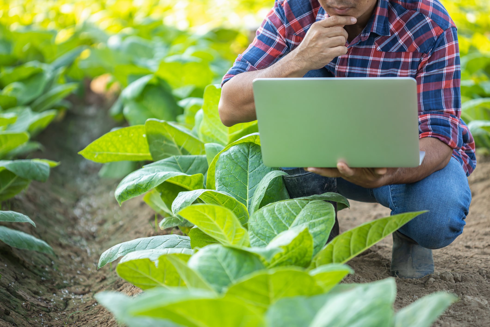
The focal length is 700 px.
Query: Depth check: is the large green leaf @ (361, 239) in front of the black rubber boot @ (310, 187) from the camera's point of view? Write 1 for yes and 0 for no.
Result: 1
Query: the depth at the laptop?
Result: I'd say 1.45 m.
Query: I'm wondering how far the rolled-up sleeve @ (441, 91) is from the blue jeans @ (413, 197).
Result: Best guess: 0.26 m.
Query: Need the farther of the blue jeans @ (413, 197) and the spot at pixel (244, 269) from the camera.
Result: The blue jeans @ (413, 197) is deeper.
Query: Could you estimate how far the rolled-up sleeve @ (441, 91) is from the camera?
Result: Approximately 1.65 m.
